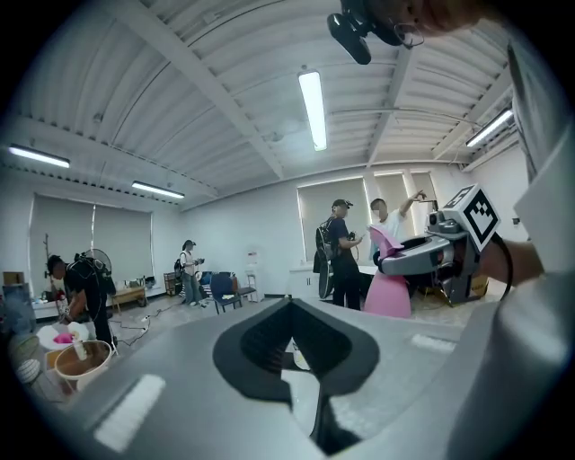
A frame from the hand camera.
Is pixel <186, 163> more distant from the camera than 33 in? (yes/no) yes
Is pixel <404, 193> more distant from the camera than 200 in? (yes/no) no
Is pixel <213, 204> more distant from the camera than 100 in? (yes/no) yes
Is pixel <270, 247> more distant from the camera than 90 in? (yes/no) yes
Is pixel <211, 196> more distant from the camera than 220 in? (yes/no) no
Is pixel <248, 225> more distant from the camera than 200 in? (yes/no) no
